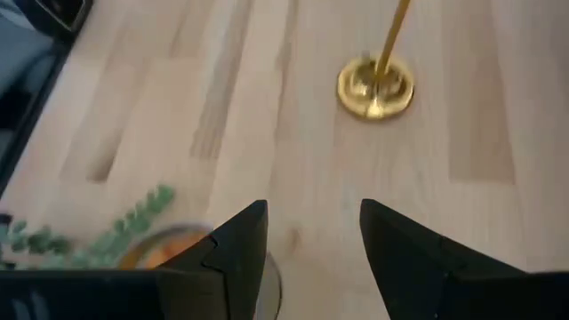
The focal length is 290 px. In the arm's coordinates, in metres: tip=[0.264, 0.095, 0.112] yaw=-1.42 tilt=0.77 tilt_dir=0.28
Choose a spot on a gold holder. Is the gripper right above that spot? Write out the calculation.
Gold holder: at (376, 81)
Going straight down, the gripper lands at: (320, 247)
Gap right in the picture ≈ 0.057 m
Gap up in the picture ≈ 0.142 m
Picture right, in the arm's axes = (cos(yaw), sin(yaw)) = (cos(-1.42), sin(-1.42)) = (0.150, -0.989)
Picture up, in the arm's axes = (-sin(yaw), cos(yaw)) = (0.989, 0.150)
Move = gap right * picture right + gap up * picture up = 0.057 * (0.150, -0.989) + 0.142 * (0.989, 0.150) = (0.149, -0.035) m
Target = tip + move = (0.264, 0.095) + (0.149, -0.035) = (0.413, 0.060) m
Distance to move = sqrt(0.149^2 + (-0.035)^2) = 0.153 m
Lined up (within 0.02 m)? 0.153 >= 0.02, so no
